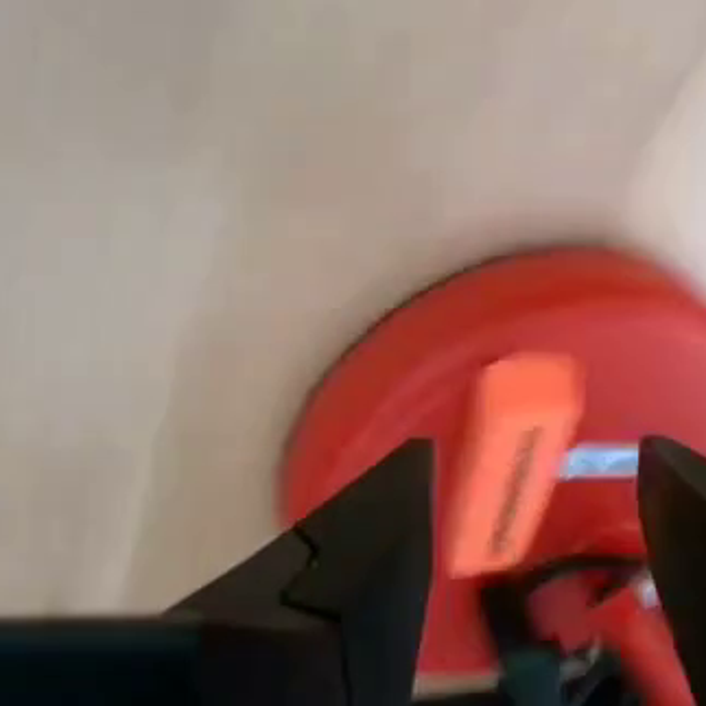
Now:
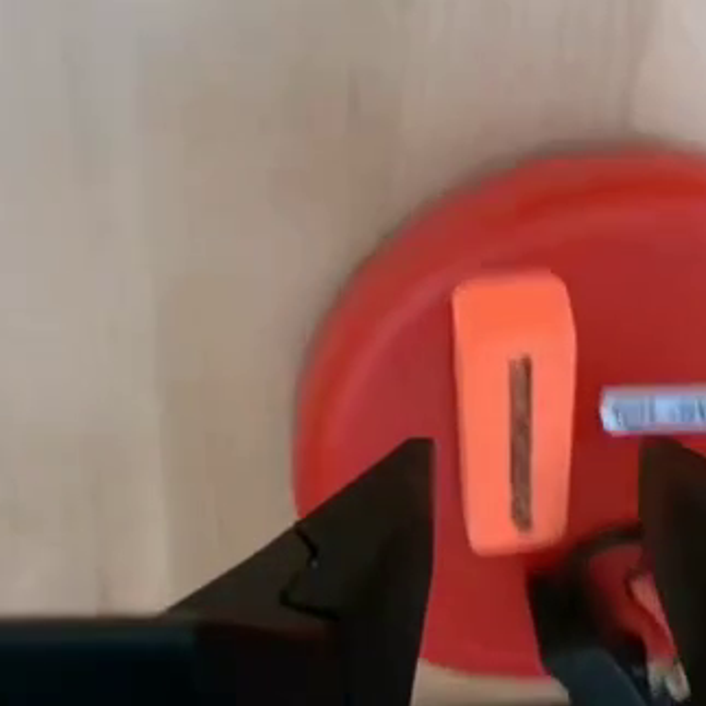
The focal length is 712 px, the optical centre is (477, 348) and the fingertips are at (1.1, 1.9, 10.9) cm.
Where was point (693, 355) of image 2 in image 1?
[639, 424]
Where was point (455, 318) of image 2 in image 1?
[485, 383]
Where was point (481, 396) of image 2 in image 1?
[494, 449]
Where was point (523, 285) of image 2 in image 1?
[545, 365]
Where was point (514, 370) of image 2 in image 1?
[525, 431]
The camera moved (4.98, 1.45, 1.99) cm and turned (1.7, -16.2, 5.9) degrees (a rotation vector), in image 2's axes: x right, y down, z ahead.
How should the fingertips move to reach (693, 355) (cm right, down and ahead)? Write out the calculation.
Same point in image 1: (639, 424)
Lens distortion: small
Corrected for the turn = (639, 424) rotated by (-1.7, 16.2, -5.9) degrees = (882, 425)
Shift in x = 882 - 693 = 189 px
Pixels from centre = 882 - 477 = 405 px
Depth = (focal length * move right - pixels from centre * move ahead) / shift = (712 * 4.98 - 405 * 1.99) / 189 = (3545.76 - 805.95) / 189 = 2739.81 / 189 = 14.5 cm
Right of the camera = (x - centre x) * depth / focal length = (693 - 477) * 14.5 / 712 = 4.4 cm
Down from the camera = (y - centre y) * depth / focal length = (355 - 348) * 14.5 / 712 = 0.1 cm
From the fingertips = (right, down, depth) - fingertips = (4.4, 0.1, 14.5) - (1.1, 1.9, 10.9) = (3.3, -1.8, 3.6) cm
Between the fingers? no
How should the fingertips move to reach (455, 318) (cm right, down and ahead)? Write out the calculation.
Same point in image 1: (485, 383)
Lens distortion: small
Corrected for the turn = (485, 383) rotated by (-1.7, 16.2, -5.9) degrees = (697, 395)
Shift in x = 697 - 455 = 242 px
Pixels from centre = 697 - 477 = 220 px
Depth = (focal length * move right - pixels from centre * move ahead) / shift = (712 * 4.98 - 220 * 1.99) / 242 = (3545.76 - 437.8) / 242 = 3107.96 / 242 = 12.8 cm
Right of the camera = (x - centre x) * depth / focal length = (455 - 477) * 12.8 / 712 = -0.4 cm
Down from the camera = (y - centre y) * depth / focal length = (318 - 348) * 12.8 / 712 = -0.5 cm
From the fingertips = (right, down, depth) - fingertips = (-0.4, -0.5, 12.8) - (1.1, 1.9, 10.9) = (-1.5, -2.4, 1.9) cm
Between the fingers? no
